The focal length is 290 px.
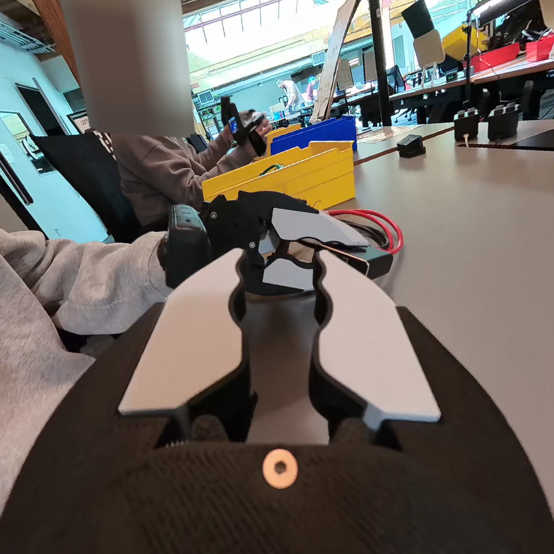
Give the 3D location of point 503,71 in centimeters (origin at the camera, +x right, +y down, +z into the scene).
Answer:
(138.4, -125.3, 169.1)

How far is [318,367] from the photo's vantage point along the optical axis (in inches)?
2.92

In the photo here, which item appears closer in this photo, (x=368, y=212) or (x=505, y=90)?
(x=368, y=212)

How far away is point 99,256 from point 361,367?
0.407 m

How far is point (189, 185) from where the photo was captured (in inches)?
39.58

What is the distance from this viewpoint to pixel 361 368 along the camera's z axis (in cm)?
7.4

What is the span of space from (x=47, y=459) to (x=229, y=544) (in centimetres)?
3.9

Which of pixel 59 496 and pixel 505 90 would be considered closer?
pixel 59 496

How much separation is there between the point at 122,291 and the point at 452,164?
620 millimetres

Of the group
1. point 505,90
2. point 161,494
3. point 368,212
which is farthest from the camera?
point 505,90

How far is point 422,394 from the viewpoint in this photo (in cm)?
6.8

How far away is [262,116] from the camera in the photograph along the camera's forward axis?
38.10 inches

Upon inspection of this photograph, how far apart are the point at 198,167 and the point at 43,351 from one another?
921 millimetres

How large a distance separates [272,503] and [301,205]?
0.739 ft

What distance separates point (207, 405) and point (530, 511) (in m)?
0.063

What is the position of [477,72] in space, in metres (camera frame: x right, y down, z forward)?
(1.485, -1.519, 2.058)

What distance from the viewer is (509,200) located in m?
0.368

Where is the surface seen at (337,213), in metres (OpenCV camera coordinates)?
(0.092, -0.098, 0.433)

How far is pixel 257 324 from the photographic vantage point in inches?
12.31

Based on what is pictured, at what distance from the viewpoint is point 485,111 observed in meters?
1.791

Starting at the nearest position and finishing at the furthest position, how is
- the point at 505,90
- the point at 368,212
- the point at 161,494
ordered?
the point at 161,494
the point at 368,212
the point at 505,90

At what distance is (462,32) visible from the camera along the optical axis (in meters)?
2.041

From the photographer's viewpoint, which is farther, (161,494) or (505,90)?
(505,90)
